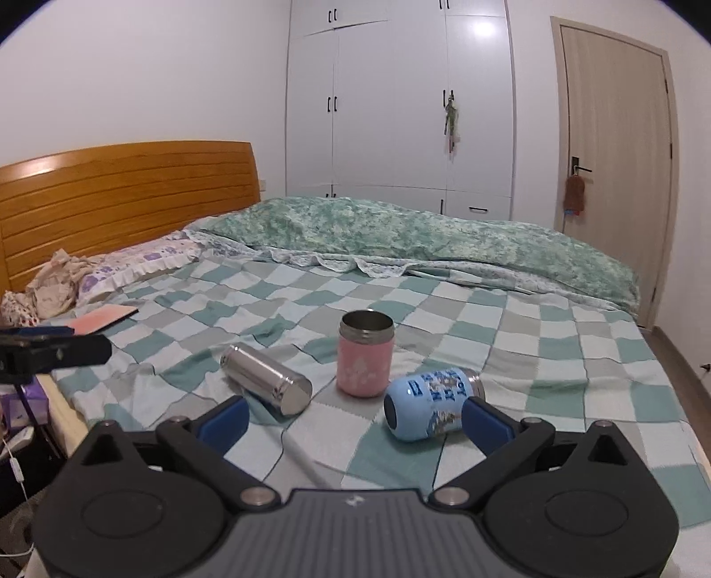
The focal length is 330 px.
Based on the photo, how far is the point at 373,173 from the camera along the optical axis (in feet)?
7.14

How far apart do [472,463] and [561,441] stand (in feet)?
1.04

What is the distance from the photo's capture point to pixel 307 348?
0.59 m

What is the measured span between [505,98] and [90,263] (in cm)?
234.2

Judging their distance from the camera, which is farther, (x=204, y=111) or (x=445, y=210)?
(x=445, y=210)

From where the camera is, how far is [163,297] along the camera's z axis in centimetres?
83.8

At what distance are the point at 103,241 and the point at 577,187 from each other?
102.06 inches

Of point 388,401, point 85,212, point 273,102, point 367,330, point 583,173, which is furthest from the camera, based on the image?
point 273,102

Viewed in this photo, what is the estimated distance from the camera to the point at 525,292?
869 mm

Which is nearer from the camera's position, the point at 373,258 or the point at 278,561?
the point at 278,561

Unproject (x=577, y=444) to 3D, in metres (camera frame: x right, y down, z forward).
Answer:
(0.063, 0.036, 0.074)

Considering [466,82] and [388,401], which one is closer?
[388,401]

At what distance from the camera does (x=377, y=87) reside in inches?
75.05

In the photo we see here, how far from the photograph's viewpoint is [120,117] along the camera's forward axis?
3.608 feet

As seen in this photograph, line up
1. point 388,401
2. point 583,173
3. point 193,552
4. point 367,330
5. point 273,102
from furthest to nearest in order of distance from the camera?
point 273,102
point 583,173
point 367,330
point 388,401
point 193,552

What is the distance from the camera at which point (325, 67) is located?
1.98 metres

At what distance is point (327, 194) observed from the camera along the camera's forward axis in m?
2.39

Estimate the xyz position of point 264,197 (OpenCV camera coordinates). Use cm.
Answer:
(-71.2, -92.1, 231.6)

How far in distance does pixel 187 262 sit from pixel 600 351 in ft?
4.46

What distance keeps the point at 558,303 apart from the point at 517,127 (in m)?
1.49

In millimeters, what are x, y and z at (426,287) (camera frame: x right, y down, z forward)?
(189, -87, 902)

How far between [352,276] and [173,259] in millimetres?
709

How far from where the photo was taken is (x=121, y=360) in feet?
1.74
